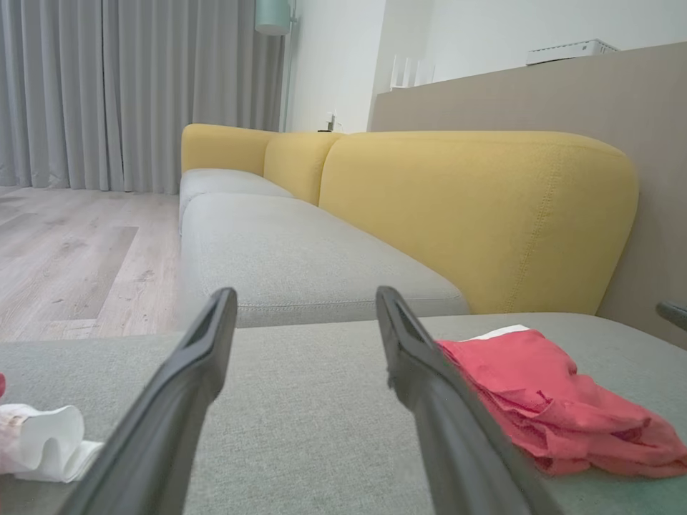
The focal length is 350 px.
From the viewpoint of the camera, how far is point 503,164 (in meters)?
0.773

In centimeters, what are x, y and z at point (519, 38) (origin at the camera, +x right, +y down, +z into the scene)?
(66.0, -82.6, 139.2)

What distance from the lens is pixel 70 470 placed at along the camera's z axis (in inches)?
7.08

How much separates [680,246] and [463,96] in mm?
828

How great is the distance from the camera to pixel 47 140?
106.36 inches

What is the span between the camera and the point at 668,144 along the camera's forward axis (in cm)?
76.3

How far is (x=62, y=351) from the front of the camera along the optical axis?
306 mm

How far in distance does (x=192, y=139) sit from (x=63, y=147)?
1.344 meters

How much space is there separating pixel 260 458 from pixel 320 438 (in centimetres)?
4.6

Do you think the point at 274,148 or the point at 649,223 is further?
the point at 274,148

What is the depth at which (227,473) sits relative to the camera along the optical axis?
0.681 feet

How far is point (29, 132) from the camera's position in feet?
8.592

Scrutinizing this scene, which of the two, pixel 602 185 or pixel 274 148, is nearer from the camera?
pixel 602 185

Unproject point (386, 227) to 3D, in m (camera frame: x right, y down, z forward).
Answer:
(0.134, -0.094, 1.123)

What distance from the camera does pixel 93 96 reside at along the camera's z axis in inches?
109.00

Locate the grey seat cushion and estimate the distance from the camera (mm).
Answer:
(290,258), 700 mm

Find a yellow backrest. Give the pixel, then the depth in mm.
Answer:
(476, 207), 810 mm

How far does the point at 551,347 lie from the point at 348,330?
0.681ft

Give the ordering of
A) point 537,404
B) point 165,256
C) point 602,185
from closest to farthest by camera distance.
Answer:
point 537,404, point 602,185, point 165,256
